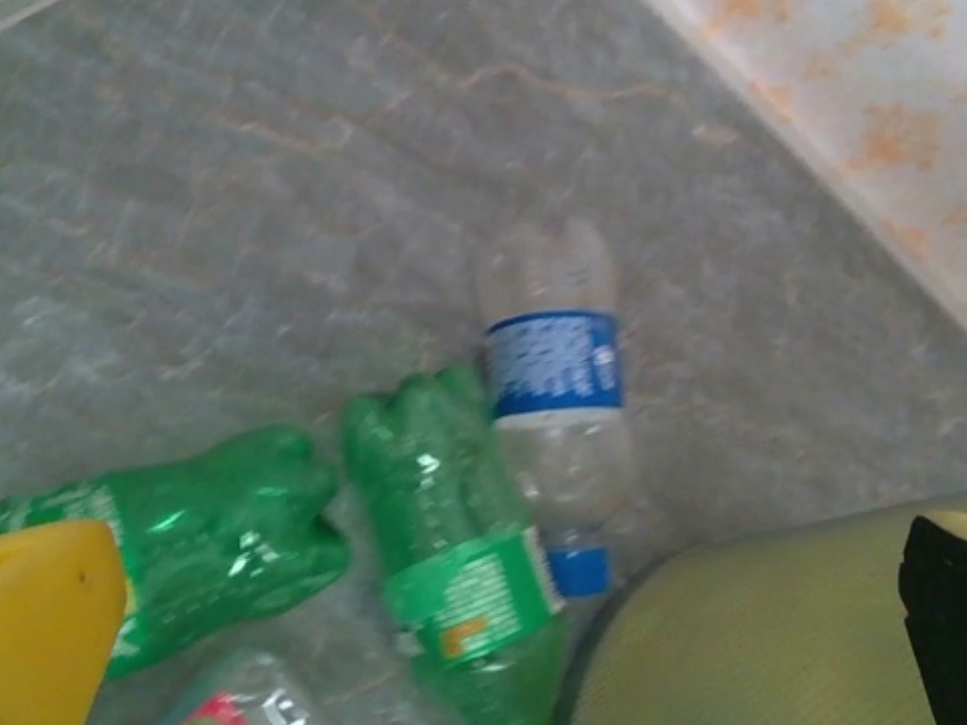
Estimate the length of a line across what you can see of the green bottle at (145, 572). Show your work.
Real size: about 5.9 cm
Edge pixels: (118, 472), (168, 654)
Size in the image = sqrt((168 - 118)^2 + (654 - 472)^2) = 189 px
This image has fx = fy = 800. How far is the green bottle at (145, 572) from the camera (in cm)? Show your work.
Distance = focal length * real size / size in the image = 800 * 5.9 / 189 = 25.0 cm
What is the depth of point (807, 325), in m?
0.482
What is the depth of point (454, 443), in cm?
29.5
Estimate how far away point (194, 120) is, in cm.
35.4
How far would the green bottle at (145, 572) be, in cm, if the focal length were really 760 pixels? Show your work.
Distance = focal length * real size / size in the image = 760 * 5.9 / 189 = 23.7 cm
